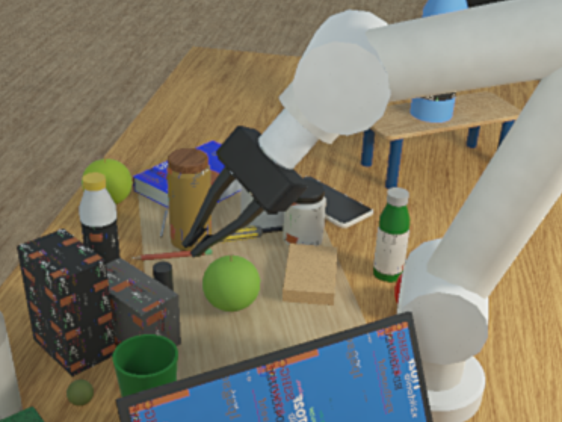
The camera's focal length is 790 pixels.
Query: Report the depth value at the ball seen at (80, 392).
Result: 91.5 cm
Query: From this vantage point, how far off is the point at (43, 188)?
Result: 265.1 cm
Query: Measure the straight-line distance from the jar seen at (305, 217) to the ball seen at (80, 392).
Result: 43.5 cm
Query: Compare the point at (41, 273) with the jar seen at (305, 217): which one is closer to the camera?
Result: the point at (41, 273)
